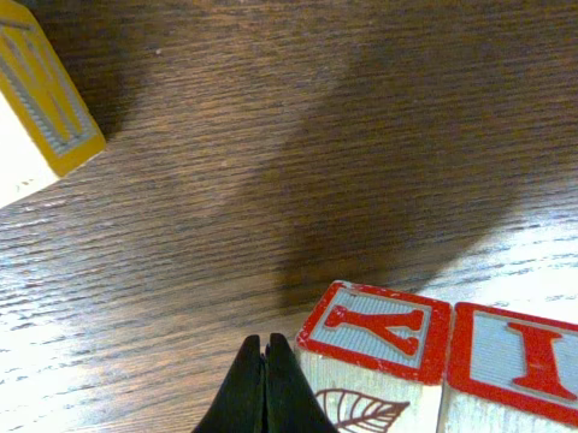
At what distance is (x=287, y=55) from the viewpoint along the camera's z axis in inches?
3.42

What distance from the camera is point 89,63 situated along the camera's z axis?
0.080 metres

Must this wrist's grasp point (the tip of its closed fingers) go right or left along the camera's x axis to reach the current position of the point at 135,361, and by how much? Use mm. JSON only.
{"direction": "left", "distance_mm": 38}

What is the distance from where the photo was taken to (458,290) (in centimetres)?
11.7

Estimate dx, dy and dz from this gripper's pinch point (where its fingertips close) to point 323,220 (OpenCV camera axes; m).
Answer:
(0.014, -0.033, 0.007)

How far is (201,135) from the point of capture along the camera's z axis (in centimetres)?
9.0

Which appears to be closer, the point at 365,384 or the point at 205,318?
the point at 365,384

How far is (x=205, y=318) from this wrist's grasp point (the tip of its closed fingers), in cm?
2.2

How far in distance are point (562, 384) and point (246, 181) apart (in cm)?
7.5

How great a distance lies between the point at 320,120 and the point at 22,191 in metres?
0.063

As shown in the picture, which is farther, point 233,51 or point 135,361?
point 135,361

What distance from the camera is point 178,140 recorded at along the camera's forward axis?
0.292ft

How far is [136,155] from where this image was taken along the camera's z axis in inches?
3.49

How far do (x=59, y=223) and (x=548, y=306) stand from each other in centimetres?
14.3

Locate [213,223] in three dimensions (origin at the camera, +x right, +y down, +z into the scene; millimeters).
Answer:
(-19, 2, 97)

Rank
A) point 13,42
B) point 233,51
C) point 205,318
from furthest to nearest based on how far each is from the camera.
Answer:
1. point 205,318
2. point 233,51
3. point 13,42

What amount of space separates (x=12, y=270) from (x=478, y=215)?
12.2 centimetres

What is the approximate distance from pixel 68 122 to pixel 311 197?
56 millimetres

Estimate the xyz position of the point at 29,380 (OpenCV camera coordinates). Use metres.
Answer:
(-0.072, 0.046, 0.104)

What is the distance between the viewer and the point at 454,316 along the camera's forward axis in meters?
0.090

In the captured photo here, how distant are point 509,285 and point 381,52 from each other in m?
0.080

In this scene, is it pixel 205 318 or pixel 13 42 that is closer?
pixel 13 42

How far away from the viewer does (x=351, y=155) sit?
9.8cm

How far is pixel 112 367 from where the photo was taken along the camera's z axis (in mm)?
107

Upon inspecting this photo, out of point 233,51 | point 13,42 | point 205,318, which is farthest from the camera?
point 205,318

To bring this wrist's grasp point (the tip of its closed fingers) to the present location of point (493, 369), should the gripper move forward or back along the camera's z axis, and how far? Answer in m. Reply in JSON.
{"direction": "back", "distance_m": 0.021}

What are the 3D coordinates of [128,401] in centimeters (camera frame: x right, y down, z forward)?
(-4.7, 5.4, 11.2)
